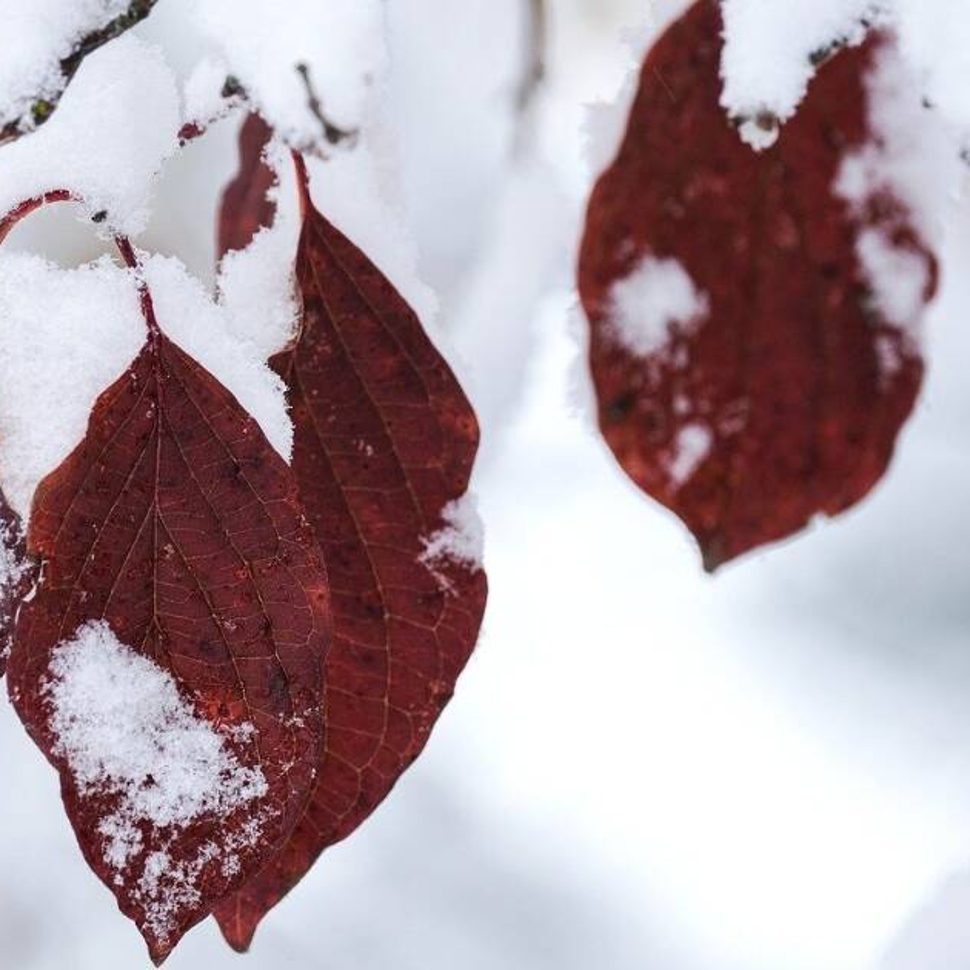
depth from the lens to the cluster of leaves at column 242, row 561 Roughly 6.1 in from the viewpoint.
